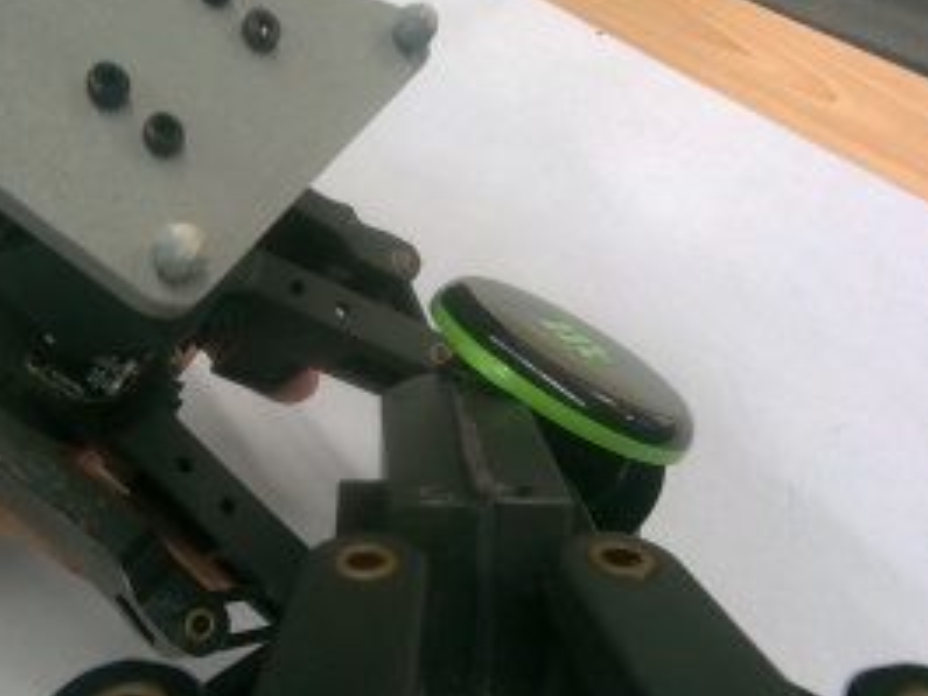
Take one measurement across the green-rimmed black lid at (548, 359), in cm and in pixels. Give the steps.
Actual size ≈ 4.9 cm
Edges: (440, 292), (687, 445)
Size in pixels = √((687 - 440)² + (445 - 292)²) = 291 px
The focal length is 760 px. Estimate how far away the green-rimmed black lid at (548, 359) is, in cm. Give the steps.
Distance = focal length · actual size / size in pixels = 760 · 4.9 / 291 = 12.8 cm
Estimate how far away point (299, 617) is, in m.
0.077
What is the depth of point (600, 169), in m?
0.302
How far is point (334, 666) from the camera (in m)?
0.070
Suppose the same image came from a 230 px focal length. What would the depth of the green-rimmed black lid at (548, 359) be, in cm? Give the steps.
Distance = focal length · actual size / size in pixels = 230 · 4.9 / 291 = 3.9 cm
